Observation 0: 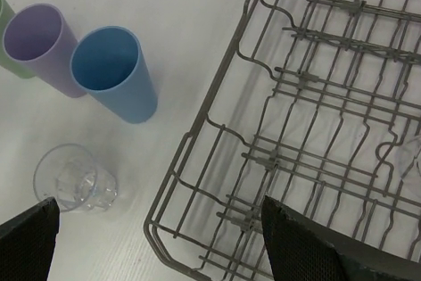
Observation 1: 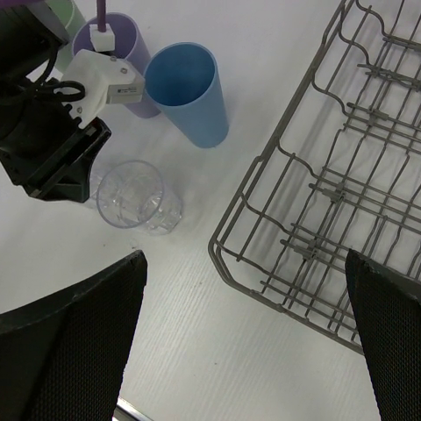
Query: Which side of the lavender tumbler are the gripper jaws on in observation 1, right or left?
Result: right
